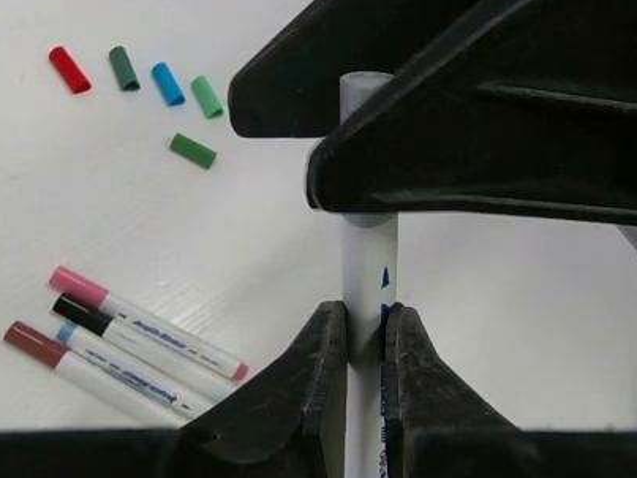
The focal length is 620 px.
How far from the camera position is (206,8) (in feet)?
1.666

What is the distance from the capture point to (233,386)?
0.374 metres

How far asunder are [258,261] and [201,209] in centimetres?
5.1

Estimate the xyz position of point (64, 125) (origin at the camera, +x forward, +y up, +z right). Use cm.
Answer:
(41.0, 7.1, -15.9)

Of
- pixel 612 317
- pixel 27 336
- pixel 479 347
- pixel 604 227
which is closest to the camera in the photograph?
pixel 27 336

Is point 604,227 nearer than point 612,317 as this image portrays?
No

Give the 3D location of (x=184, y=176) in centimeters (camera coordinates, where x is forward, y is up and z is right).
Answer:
(43.2, 4.2, -9.0)

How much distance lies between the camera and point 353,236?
5.45 inches

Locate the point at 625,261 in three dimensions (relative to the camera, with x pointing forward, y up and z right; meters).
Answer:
(0.619, -0.024, 0.323)

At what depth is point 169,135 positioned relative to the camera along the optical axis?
442mm

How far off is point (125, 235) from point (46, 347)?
0.084m

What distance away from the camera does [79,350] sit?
1.148ft

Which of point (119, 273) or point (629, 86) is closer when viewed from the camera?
point (629, 86)

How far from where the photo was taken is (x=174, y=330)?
0.374 meters

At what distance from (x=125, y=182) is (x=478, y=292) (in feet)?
0.927

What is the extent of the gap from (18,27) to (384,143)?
0.394 m

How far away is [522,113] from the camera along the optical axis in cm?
12.1

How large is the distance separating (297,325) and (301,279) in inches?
1.34

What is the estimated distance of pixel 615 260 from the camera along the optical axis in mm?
611

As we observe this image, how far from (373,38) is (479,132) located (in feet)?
0.140

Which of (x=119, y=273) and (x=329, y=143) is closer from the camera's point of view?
(x=329, y=143)

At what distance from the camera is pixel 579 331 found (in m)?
0.539

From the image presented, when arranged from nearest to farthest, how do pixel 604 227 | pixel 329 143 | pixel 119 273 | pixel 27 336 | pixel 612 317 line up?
pixel 329 143
pixel 27 336
pixel 119 273
pixel 612 317
pixel 604 227
